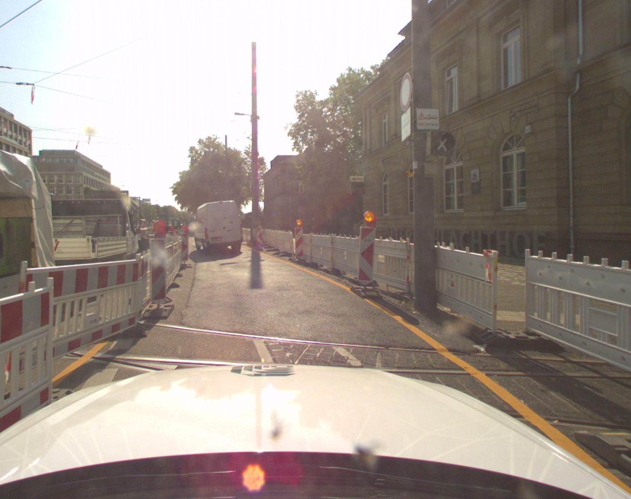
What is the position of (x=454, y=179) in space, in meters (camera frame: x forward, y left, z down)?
(18.11, -6.08, -3.14)

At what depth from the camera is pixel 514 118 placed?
13212mm

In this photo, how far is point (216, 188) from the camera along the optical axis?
6513cm

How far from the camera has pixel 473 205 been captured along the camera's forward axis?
54.6 ft

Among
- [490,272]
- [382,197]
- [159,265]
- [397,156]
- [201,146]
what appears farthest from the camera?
[201,146]

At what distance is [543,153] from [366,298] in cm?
961

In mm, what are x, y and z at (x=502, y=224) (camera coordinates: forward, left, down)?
(15311, -6724, -972)

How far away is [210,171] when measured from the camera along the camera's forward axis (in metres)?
66.9

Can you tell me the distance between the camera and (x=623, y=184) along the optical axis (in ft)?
38.9

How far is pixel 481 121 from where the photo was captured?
15.9 meters

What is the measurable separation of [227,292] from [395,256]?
11.6 feet

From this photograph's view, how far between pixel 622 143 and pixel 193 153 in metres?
67.5

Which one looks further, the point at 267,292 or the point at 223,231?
the point at 223,231

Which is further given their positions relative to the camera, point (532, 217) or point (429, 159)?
point (429, 159)

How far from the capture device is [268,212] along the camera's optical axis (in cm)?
6391

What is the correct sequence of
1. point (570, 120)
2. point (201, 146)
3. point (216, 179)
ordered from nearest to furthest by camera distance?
point (570, 120) → point (216, 179) → point (201, 146)

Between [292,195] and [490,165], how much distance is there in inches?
1577

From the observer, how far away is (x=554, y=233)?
13115 mm

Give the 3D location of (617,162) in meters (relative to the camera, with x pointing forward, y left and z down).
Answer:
(11.86, -8.22, -2.43)

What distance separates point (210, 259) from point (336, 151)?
98.7 ft

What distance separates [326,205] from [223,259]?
42.2 metres

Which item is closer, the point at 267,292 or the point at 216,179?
the point at 267,292

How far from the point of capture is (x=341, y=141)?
45760mm
